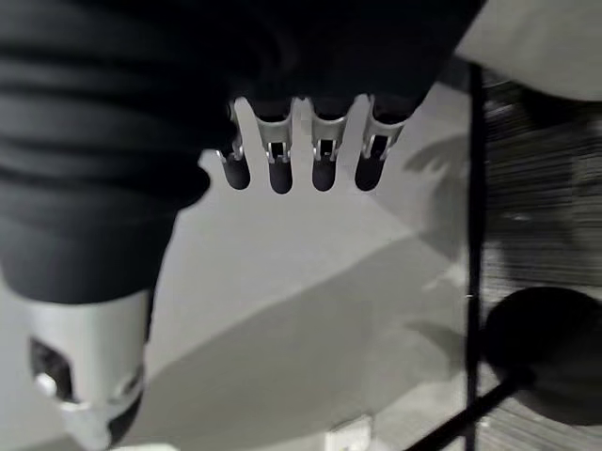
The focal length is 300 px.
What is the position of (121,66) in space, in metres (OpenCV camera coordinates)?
(-0.025, -0.026, 0.045)

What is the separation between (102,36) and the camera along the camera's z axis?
41mm

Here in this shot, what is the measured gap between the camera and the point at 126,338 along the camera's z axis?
8.2 cm

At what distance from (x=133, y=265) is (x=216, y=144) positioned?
36mm

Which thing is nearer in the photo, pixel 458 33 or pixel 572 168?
pixel 458 33

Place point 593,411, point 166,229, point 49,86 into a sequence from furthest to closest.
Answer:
1. point 593,411
2. point 166,229
3. point 49,86

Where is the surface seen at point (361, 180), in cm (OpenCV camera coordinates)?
(4.6, -3.7, 18.4)

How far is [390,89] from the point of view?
0.071 m

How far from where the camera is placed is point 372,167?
0.550ft

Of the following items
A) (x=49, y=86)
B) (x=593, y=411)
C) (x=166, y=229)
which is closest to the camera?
(x=49, y=86)

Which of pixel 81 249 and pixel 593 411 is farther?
pixel 593 411

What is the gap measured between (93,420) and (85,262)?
0.059m

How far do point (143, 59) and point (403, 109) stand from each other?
0.339 ft

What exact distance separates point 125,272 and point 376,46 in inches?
2.97

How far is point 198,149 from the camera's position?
0.061 m

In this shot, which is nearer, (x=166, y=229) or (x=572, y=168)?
(x=166, y=229)

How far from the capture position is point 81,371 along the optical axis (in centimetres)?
7.9

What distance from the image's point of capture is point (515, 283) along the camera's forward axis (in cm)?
59.7

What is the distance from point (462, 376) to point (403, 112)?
0.687 meters

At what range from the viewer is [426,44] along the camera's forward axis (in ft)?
0.204

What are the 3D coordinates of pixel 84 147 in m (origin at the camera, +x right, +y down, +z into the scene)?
(-0.033, -0.015, 0.049)

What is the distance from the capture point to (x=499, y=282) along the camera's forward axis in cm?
62.1

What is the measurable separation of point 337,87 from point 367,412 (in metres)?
0.574
